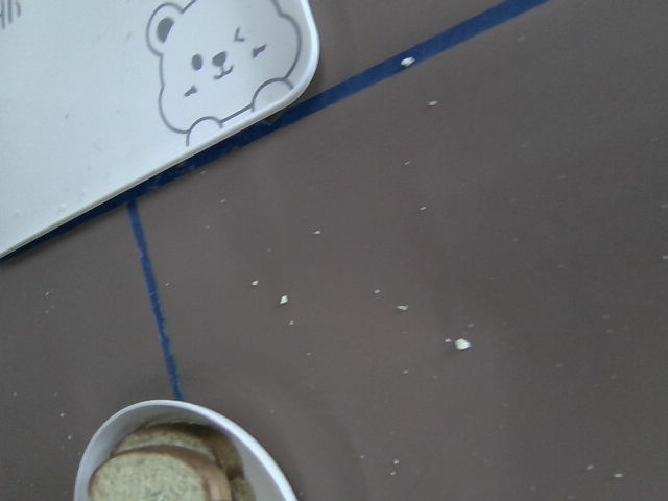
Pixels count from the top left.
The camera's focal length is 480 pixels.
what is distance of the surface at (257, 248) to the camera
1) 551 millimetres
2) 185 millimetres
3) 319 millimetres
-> 3
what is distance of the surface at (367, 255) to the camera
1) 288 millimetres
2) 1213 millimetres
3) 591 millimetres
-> 1
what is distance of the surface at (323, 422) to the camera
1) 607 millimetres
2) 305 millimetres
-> 2
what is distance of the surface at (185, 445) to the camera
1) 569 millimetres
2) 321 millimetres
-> 2
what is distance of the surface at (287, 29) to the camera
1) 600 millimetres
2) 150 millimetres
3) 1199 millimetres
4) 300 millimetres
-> 4
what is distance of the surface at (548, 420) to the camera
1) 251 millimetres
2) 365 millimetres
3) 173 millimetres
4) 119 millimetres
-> 1
